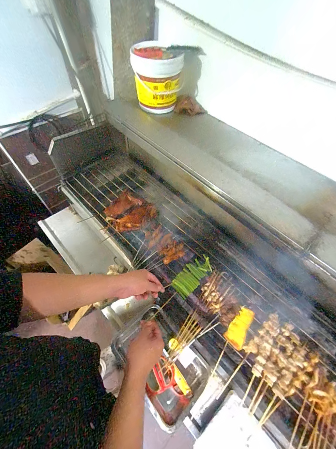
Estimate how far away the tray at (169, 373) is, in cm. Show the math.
Edge pixels: (121, 331), (188, 413)
Real size ≈ 36.6 cm
Apparent size = sqrt((188 - 121)^2 + (413 - 331)^2) = 106 px
Focal length ≈ 190 px
Depth = focal length * real size / apparent size = 190 * 36.6 / 106 = 65.6 cm
